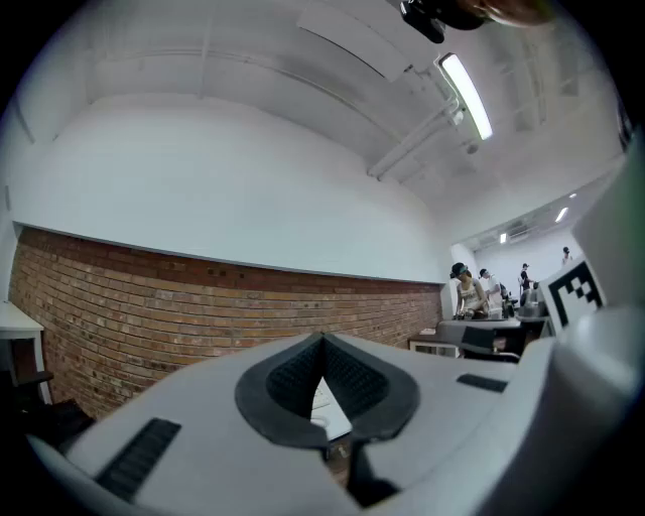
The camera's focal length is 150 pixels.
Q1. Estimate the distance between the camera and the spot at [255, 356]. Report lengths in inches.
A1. 3

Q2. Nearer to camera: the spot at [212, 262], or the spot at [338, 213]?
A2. spot at [212, 262]

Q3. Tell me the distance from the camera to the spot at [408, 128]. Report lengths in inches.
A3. 59

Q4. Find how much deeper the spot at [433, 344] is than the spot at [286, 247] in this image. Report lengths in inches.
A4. 11

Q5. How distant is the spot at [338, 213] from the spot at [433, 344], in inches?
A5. 65

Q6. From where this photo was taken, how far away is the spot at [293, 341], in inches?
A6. 4

